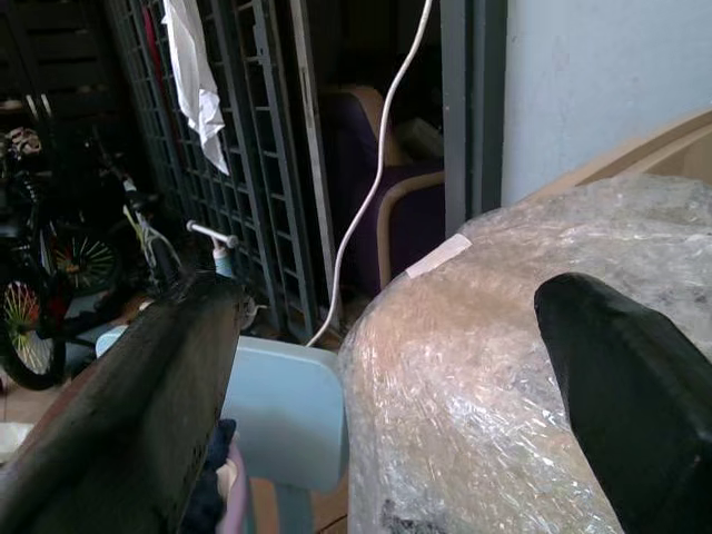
Estimate the distance between the camera and the spot at (580,142).
a) 15.4 inches
b) 9.2 inches
c) 25.7 inches
d) 43.1 inches
Answer: c
Estimate the distance between the camera and the spot at (605,77).
a) 9.1 inches
b) 23.6 inches
c) 14.6 inches
Answer: b
Estimate the distance between the camera and the spot at (225,86).
a) 13.3 inches
b) 52.7 inches
c) 26.5 inches
d) 105.0 inches
Answer: b
Estimate the distance between the camera and the spot at (307,435).
a) 37.2 inches
b) 20.5 inches
c) 67.4 inches
Answer: b
Estimate the distance between the camera and the spot at (283,61).
a) 33.2 inches
b) 50.7 inches
Answer: b
Estimate the distance between the camera and the spot at (609,389).
a) 0.8 inches
b) 5.7 inches
c) 3.0 inches
d) 1.6 inches
Answer: c
